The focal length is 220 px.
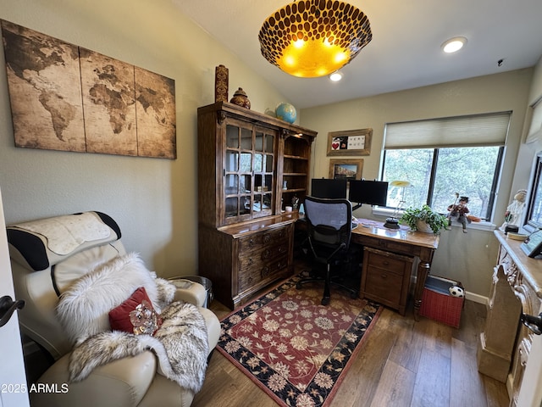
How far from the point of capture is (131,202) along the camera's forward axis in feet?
6.12

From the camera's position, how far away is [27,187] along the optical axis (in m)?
1.39

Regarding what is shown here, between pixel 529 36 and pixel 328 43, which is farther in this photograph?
pixel 529 36

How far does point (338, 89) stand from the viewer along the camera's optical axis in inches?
111

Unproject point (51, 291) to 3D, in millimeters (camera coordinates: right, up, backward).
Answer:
(-1113, -444, -1105)

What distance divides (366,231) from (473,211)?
1235 mm

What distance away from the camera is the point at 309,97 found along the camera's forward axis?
3.15 m

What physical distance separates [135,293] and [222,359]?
2.58ft

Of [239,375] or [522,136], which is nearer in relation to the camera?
[239,375]

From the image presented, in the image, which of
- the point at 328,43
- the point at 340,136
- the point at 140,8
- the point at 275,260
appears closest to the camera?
the point at 328,43

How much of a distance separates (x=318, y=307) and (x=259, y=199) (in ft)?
4.29

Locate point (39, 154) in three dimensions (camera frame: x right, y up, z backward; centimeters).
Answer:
(-150, 31, -141)

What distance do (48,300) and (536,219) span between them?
10.1 feet

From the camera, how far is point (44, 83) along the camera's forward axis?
4.48ft

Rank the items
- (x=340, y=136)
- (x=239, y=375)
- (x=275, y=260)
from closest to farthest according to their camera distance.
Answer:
(x=239, y=375)
(x=275, y=260)
(x=340, y=136)

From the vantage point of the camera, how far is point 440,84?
2.38 meters

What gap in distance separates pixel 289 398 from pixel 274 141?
2.34 m

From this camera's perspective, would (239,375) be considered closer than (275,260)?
Yes

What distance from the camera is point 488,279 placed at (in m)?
2.30

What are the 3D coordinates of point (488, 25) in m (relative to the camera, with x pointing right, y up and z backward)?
(1.64, 1.35, -1.65)

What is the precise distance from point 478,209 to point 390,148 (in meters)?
1.14

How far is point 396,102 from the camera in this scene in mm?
2672

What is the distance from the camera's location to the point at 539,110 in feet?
5.73
